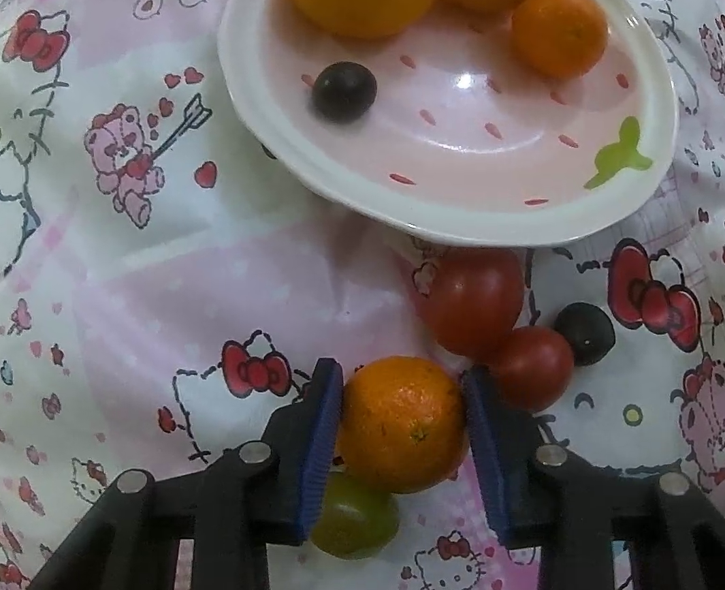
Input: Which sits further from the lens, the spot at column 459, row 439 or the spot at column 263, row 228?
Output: The spot at column 263, row 228
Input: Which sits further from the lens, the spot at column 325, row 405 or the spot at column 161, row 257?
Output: The spot at column 161, row 257
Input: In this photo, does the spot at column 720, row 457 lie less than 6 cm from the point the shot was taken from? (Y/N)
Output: N
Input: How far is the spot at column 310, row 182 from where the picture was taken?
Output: Approx. 11.8 cm
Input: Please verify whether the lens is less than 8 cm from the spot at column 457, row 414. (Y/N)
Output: N
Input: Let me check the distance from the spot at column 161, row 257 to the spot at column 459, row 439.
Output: Approx. 11.2 cm
